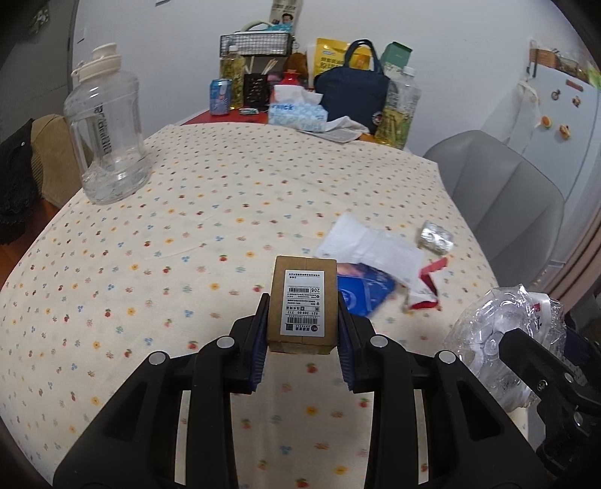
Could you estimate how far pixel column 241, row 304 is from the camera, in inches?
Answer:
7.0in
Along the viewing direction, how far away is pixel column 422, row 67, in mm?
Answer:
667mm
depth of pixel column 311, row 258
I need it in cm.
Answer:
11.8cm
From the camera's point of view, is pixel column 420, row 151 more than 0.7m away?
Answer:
Yes
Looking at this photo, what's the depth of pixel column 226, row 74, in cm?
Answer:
57.6cm
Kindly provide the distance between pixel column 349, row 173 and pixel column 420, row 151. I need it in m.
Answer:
0.817m
